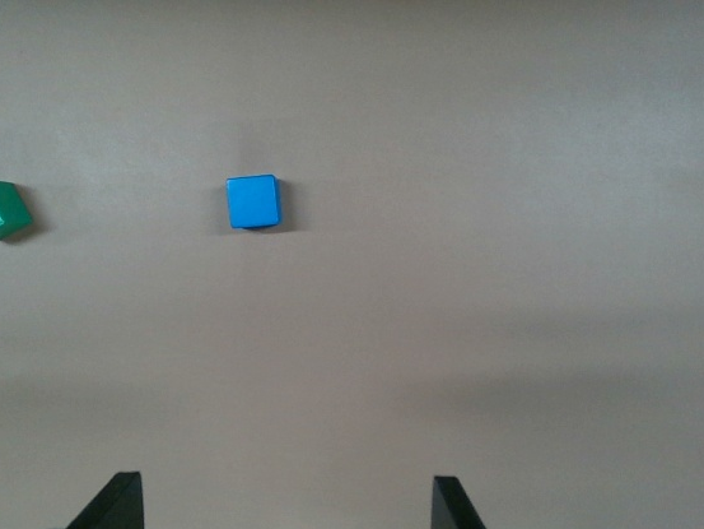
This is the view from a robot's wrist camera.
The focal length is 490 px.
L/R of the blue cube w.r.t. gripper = left
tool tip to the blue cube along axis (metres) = 0.34
